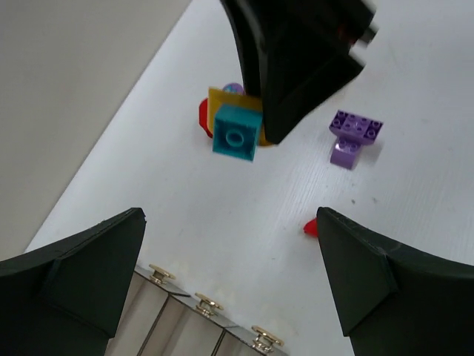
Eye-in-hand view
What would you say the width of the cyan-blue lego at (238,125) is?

~31 mm

